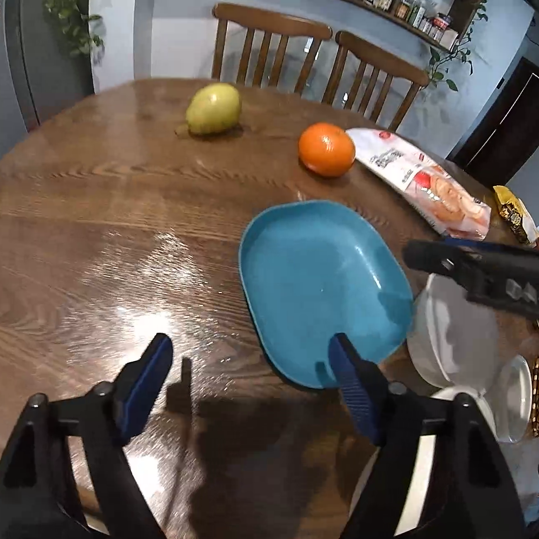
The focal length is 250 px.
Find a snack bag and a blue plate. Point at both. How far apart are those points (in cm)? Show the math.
Snack bag: at (432, 191), depth ~ 23.1 cm
Blue plate: at (319, 274), depth ~ 19.1 cm
Offset across the image ~ 18.0 cm
Depth offset = 23.1 - 19.1 = 4.0 cm
Total distance = sqrt(offset across the image**2 + depth offset**2) = sqrt(18.0**2 + 4.0**2) = 18.4 cm
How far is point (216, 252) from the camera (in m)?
0.185
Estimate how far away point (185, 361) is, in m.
0.145
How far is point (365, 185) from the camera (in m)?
0.265
